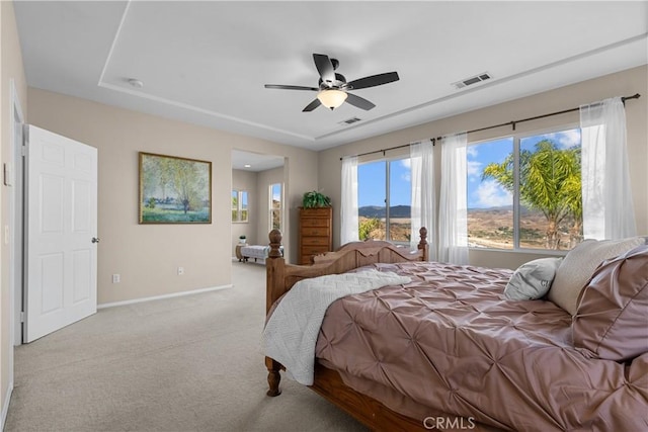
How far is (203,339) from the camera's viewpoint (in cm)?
308

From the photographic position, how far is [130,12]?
2406mm

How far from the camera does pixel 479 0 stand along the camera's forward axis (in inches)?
90.1

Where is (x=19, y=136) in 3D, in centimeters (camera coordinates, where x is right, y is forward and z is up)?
(-284, 297, 75)

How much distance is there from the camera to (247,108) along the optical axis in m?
4.41

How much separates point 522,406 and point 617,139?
3409mm

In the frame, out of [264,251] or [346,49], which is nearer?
[346,49]

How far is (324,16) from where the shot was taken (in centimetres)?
244

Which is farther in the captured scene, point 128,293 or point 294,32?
point 128,293

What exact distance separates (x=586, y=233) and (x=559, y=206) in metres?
0.46

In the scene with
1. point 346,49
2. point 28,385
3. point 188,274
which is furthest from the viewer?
point 188,274

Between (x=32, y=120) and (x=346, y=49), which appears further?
(x=32, y=120)

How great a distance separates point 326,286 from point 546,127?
11.4 feet

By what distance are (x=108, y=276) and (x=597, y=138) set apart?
5.96 metres

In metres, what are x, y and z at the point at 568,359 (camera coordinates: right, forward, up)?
(0.79, 1.04, -0.47)

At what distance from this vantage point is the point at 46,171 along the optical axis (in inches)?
128

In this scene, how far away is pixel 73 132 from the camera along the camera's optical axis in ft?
13.0

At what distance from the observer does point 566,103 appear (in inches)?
140

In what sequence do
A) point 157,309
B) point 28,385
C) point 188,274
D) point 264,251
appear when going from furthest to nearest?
1. point 264,251
2. point 188,274
3. point 157,309
4. point 28,385

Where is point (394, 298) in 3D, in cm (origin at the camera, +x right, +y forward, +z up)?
(39, 176, -46)

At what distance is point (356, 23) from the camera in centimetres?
253

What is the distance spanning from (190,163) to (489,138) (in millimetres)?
4350

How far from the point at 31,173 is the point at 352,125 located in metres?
4.04
